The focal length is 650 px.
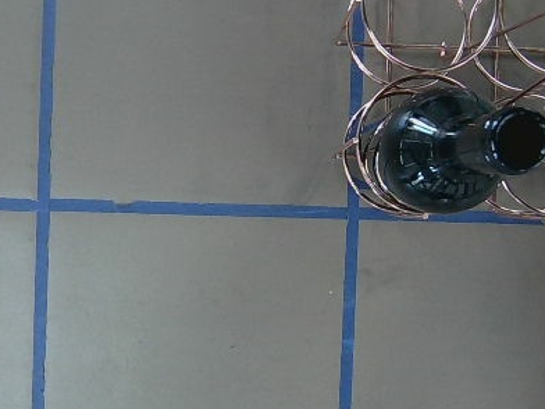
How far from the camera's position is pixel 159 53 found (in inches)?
20.11

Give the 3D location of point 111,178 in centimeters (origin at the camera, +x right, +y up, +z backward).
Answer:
(-12.6, 2.0, -51.0)

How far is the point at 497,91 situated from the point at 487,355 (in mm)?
213

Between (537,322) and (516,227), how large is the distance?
0.259 feet

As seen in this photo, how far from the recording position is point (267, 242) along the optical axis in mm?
514

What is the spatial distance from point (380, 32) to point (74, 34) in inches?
9.44

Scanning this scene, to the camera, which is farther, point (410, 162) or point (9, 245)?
point (9, 245)

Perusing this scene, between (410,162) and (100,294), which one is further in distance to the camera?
(100,294)

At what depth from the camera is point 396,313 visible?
1.695 feet

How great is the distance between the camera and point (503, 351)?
0.52 metres

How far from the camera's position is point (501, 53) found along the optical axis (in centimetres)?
51.9

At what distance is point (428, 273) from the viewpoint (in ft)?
1.70

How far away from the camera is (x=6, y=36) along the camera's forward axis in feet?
1.67

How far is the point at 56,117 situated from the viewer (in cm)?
50.9

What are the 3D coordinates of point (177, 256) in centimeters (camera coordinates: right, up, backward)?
(-7.5, -4.1, -51.2)

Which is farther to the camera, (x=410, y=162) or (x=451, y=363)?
(x=451, y=363)

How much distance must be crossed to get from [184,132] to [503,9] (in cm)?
27.3

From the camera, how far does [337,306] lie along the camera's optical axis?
515 mm

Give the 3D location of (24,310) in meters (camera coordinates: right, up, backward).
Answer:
(-0.195, -0.084, -0.508)

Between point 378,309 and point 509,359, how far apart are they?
4.51 inches
